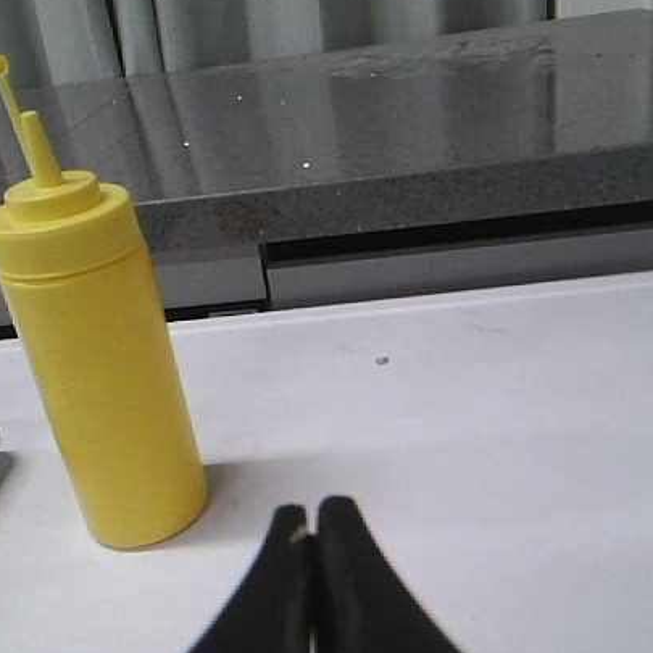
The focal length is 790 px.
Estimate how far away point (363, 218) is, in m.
0.544
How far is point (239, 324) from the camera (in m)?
0.576
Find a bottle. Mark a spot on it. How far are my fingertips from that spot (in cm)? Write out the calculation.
Where the fingertips would meet: at (330, 559), depth ≈ 11.7 cm
Bottle: at (66, 242), depth ≈ 30.2 cm
Ahead = object depth - fingertip depth = 30.2 - 11.7 = 18.5 cm
Right of the fingertips ≈ -9.9 cm
Down from the fingertips ≈ -7.1 cm
Straight-line distance = √(ahead² + right² + down²) = √(18.5² + (-9.9)² + (-7.1)²) = 22.2 cm
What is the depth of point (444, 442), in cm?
42.1
